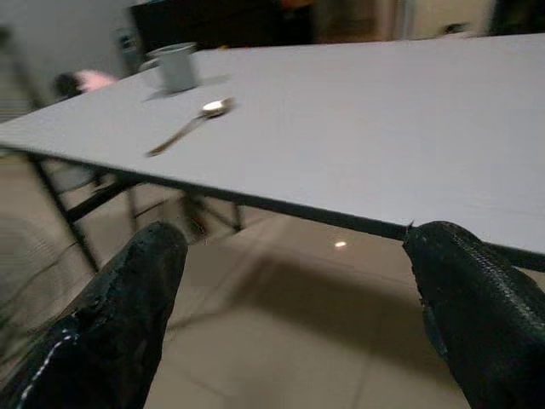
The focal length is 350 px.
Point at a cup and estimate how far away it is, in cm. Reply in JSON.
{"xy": [173, 59], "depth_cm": 65.1}
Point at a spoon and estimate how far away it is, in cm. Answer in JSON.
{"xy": [216, 108], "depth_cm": 50.4}
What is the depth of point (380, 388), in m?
0.810
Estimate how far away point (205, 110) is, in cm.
50.7
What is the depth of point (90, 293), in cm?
6.4
